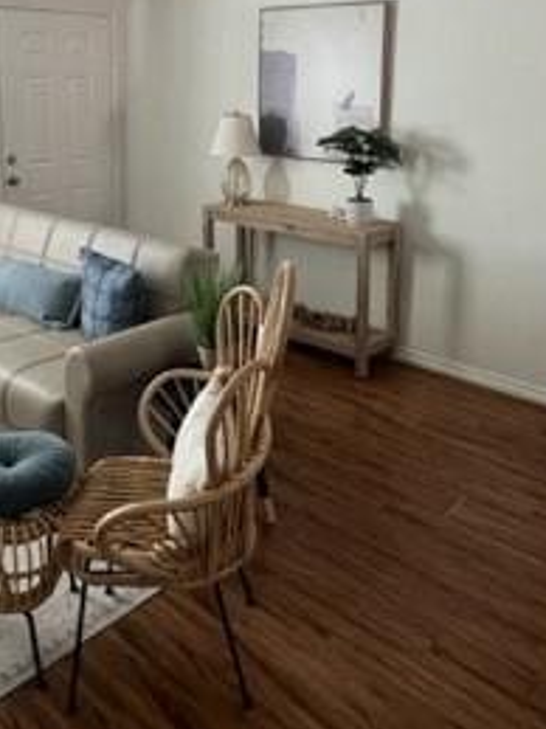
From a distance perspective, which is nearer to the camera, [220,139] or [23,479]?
[23,479]

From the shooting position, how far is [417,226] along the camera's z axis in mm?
3668

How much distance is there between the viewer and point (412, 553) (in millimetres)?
2548

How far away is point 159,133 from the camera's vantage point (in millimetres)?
4757

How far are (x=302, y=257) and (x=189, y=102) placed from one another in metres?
1.42

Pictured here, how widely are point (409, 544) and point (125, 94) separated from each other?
387 centimetres

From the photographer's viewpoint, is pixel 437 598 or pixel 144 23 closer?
pixel 437 598

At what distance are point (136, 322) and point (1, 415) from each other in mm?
613

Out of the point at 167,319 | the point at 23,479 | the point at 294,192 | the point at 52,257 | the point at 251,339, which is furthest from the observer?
the point at 294,192

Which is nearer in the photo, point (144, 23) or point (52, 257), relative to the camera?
point (52, 257)

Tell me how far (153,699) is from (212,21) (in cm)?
376

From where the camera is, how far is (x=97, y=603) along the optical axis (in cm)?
232

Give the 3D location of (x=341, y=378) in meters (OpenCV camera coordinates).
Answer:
(0.37, 0.00, 3.79)

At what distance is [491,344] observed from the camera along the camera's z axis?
3.61m

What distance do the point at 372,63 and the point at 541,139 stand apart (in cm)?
101

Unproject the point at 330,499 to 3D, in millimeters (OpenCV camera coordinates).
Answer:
(220, 442, 2793)

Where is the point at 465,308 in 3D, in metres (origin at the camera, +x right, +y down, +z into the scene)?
(1.03, -0.36, 3.63)

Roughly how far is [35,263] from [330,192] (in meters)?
1.73

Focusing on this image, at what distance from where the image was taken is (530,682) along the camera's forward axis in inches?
83.1

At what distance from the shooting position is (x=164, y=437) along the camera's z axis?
2.61 m

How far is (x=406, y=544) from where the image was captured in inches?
102

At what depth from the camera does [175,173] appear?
188 inches

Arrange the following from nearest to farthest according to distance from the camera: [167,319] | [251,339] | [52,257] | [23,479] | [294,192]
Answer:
[23,479] < [251,339] < [167,319] < [52,257] < [294,192]
